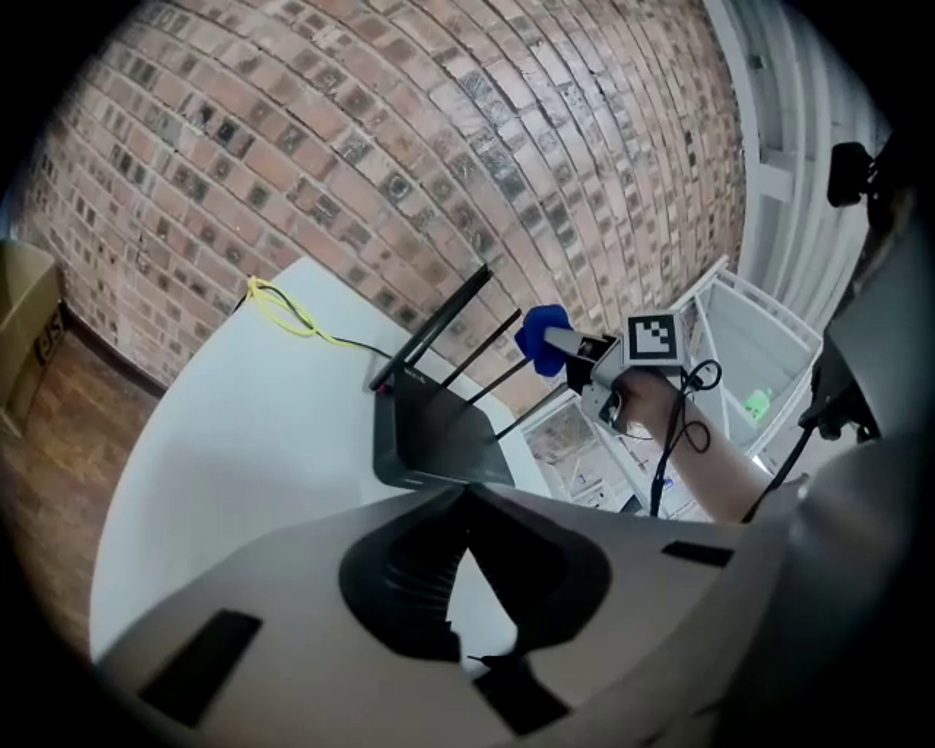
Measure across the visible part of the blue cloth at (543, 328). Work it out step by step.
True size ≈ 10.9 cm
Edge pixels: (536, 371), (547, 305)
Apparent size = √((547 − 536)² + (371 − 305)²) = 67 px
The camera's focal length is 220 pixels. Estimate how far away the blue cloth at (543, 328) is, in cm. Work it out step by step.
Depth = focal length × true size / apparent size = 220 × 10.9 / 67 = 35.8 cm
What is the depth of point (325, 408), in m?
0.215
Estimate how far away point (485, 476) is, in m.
0.303
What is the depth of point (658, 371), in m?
0.209
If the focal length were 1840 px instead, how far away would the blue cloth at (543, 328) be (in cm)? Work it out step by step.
Depth = focal length × true size / apparent size = 1840 × 10.9 / 67 = 299.3 cm
